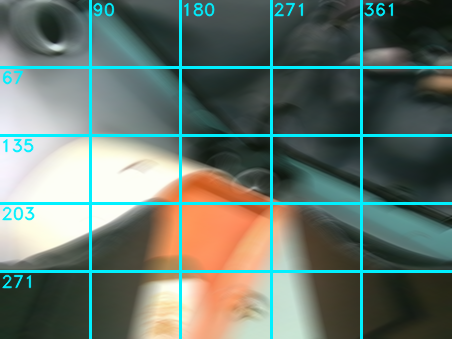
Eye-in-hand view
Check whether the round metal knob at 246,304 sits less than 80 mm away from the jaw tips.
no
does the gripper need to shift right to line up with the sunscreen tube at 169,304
no
